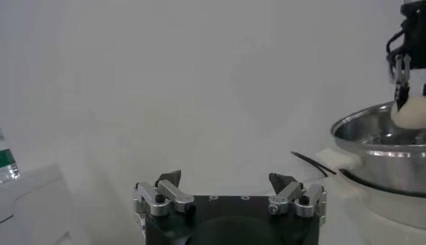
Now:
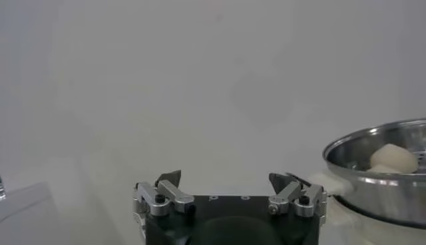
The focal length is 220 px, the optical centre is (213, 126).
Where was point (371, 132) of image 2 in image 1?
[381, 108]
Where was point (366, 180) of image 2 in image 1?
[374, 153]
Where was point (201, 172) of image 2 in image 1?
[208, 153]
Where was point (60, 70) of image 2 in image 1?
[65, 55]
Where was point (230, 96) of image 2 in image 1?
[236, 76]
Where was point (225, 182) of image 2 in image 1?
[233, 162]
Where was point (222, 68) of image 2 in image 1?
[228, 48]
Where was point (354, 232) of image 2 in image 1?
[361, 205]
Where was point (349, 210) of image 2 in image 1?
[357, 183]
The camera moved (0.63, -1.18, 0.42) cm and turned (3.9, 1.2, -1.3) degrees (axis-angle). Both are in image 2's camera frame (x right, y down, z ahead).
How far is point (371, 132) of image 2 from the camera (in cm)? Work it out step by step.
Same point in image 1: (381, 108)
Lens distortion: small
Corrected for the turn = (381, 108) rotated by (-3.9, -1.2, 1.3) degrees = (374, 127)
Shift in y = 127 - 132 = -5 px, too small to triangulate
Estimated depth ≈ 49.8 cm
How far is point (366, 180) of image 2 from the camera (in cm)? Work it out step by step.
Same point in image 1: (374, 153)
Lens distortion: small
Corrected for the turn = (374, 153) rotated by (-3.9, -1.2, 1.3) degrees = (368, 171)
Shift in y = 171 - 180 = -9 px, too small to triangulate
Estimated depth ≈ 31.3 cm
